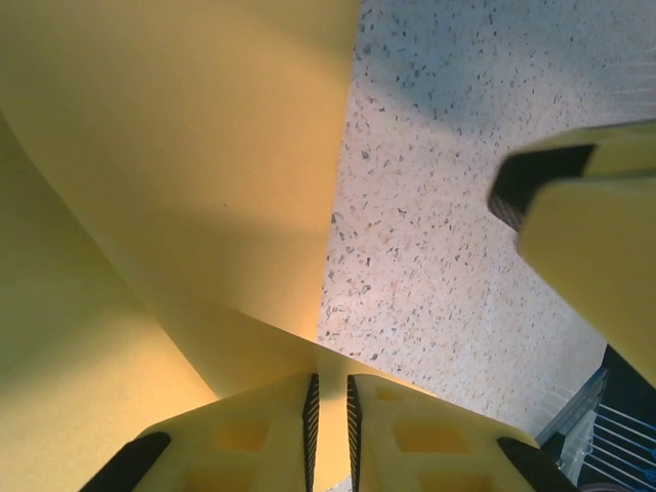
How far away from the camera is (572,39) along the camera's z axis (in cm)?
24.4

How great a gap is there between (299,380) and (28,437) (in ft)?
0.219

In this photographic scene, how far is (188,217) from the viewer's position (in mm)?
105

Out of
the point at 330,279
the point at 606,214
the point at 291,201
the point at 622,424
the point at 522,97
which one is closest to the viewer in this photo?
the point at 606,214

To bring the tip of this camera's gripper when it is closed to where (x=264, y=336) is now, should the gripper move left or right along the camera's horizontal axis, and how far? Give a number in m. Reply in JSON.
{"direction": "left", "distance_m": 0.022}

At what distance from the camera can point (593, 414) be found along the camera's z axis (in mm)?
617

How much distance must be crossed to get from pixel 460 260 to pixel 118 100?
0.177 meters

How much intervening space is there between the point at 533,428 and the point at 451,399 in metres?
0.227

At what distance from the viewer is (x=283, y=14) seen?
0.110m

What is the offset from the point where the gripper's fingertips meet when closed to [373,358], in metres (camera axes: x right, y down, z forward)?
(0.019, 0.017, 0.087)

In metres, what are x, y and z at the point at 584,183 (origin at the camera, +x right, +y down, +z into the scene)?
(0.044, -0.010, 0.067)

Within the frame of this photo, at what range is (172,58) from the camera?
9.3cm

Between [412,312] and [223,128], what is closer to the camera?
[223,128]

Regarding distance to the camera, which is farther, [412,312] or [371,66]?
[412,312]

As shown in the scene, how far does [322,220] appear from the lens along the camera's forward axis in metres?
0.139

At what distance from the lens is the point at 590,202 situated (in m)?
0.065

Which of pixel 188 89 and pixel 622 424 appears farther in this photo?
pixel 622 424

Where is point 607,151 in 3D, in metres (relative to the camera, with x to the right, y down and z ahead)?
(0.066, -0.022, 0.093)

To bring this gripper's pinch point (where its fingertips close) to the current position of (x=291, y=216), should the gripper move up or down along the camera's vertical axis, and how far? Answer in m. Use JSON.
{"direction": "up", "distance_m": 0.043}

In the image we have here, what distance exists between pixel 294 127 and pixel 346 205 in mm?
37

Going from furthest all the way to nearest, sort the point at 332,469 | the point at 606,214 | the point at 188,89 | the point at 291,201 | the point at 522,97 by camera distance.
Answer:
the point at 522,97, the point at 332,469, the point at 291,201, the point at 188,89, the point at 606,214

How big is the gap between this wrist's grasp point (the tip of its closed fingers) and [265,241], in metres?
0.051

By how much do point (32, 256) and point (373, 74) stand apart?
0.114 meters

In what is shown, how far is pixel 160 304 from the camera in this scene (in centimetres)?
10.5

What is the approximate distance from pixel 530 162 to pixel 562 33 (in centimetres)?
19.4

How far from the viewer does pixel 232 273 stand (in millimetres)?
118

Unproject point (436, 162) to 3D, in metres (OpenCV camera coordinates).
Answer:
(0.048, -0.037, 0.177)
